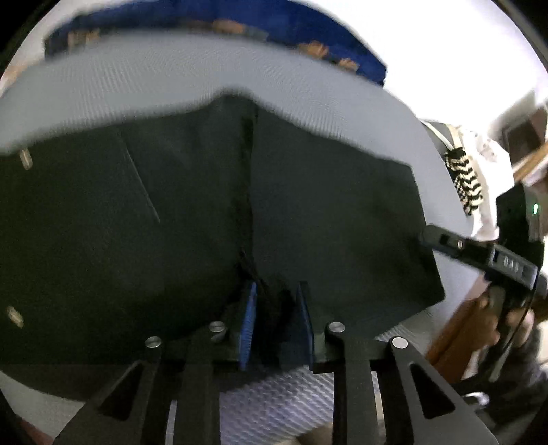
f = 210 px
the point at 199,290 z distance from camera ... 5 inches.
estimated depth of the point at 372,346 ... 3 inches.
the point at 420,293 distance from lens ... 8 inches.
proximity winner the point at 379,195 vs the point at 363,330 ... The point at 363,330.
